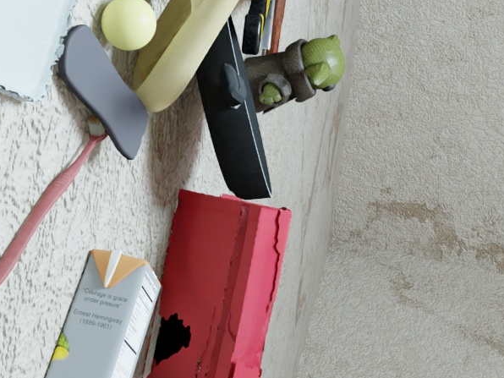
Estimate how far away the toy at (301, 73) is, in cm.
105.0
